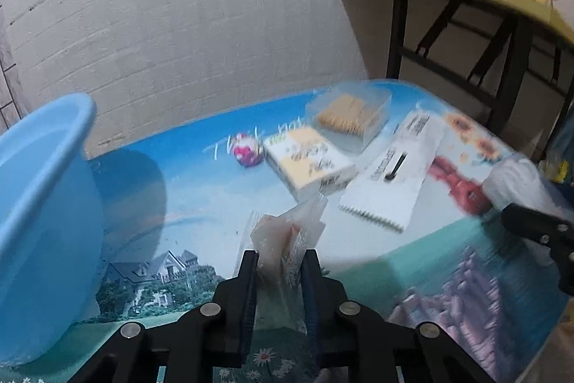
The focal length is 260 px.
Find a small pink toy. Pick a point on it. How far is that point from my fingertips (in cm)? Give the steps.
Where the fingertips would meet: pixel (279, 259), depth ~ 13.1 cm
Small pink toy: pixel (248, 152), depth ~ 21.2 cm
Ahead = object depth - fingertip depth = 21.2 - 13.1 = 8.1 cm
Right of the fingertips ~ -2.5 cm
Down from the fingertips ~ -6.5 cm
Distance = sqrt(ahead**2 + right**2 + down**2) = sqrt(8.1**2 + (-2.5)**2 + (-6.5)**2) = 10.7 cm
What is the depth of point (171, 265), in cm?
15.7
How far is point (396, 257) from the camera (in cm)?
14.8
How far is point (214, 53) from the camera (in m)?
0.616
